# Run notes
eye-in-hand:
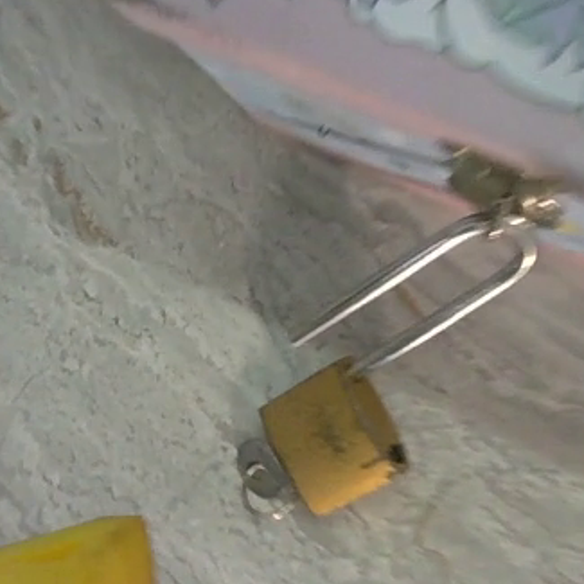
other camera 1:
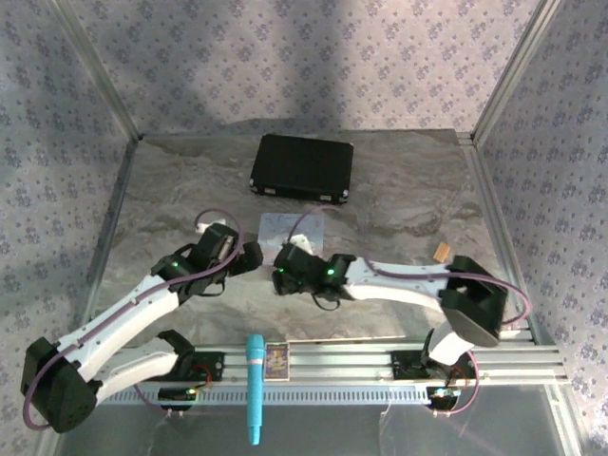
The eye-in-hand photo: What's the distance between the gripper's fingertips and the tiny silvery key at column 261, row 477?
approx. 0.088 meters

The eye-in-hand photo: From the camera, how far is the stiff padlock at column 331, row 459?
approx. 0.159 meters

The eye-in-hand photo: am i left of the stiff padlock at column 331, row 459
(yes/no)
no

